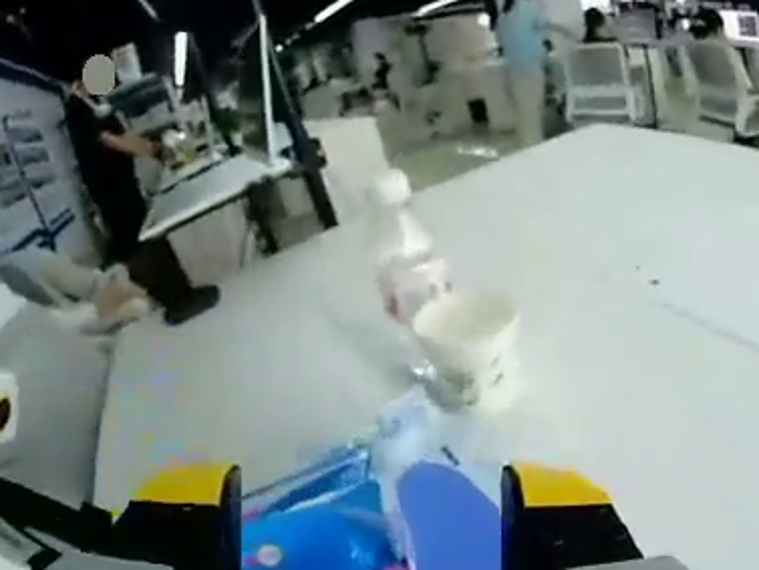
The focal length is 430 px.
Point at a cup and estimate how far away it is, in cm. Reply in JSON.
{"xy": [466, 331], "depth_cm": 28.4}
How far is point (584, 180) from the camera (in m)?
0.652
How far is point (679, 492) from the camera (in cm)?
18.8
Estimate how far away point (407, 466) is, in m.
0.268
